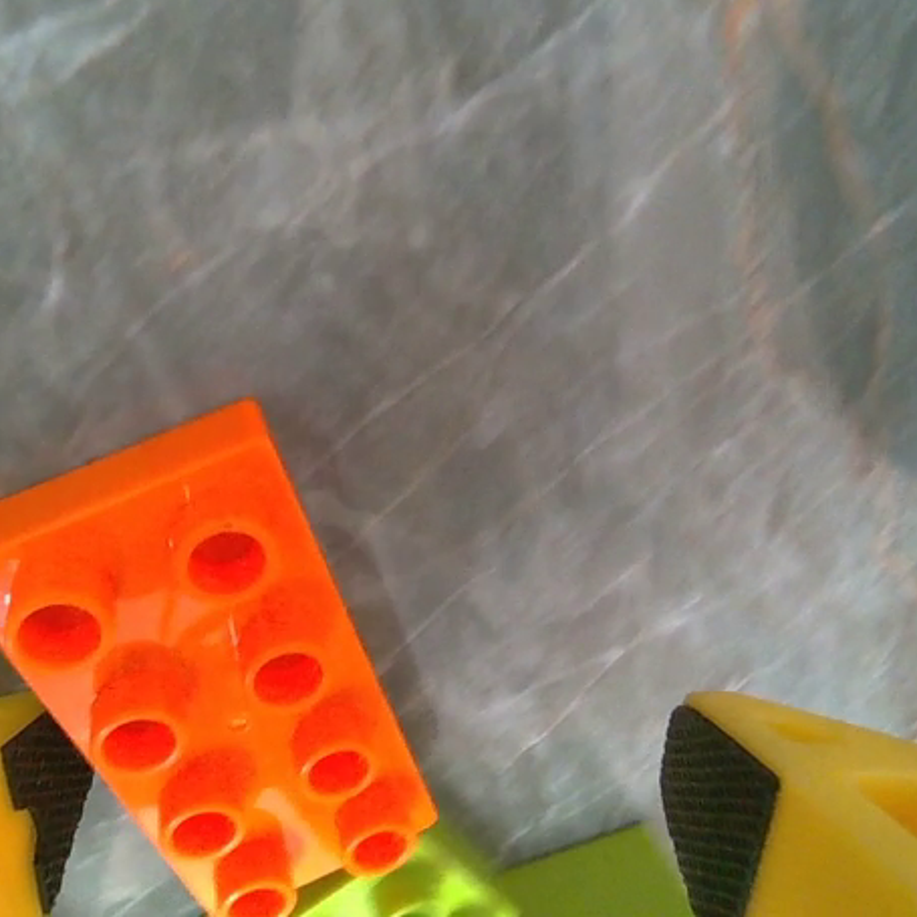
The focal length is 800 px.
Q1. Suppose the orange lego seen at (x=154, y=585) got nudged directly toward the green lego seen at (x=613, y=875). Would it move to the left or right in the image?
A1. right

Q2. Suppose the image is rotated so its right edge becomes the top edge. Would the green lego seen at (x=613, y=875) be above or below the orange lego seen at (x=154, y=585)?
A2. above

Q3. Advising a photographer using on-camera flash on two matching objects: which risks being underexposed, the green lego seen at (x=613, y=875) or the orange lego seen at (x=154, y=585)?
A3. the green lego

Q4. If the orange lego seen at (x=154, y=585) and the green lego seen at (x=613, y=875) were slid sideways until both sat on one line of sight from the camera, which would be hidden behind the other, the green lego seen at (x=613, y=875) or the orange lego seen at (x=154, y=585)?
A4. the green lego

